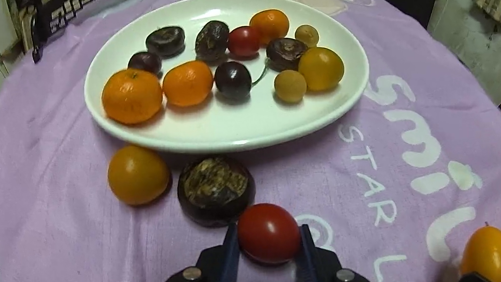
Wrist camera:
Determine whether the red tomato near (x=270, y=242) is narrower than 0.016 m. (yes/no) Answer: no
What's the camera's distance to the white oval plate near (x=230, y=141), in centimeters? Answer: 11.7 cm
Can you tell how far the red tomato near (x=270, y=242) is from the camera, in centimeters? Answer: 10.2 cm
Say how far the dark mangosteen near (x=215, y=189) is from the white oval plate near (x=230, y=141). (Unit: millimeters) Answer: 25 mm
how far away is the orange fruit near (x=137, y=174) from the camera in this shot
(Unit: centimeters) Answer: 11.1 cm
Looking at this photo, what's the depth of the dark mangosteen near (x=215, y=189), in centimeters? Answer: 11.5 cm
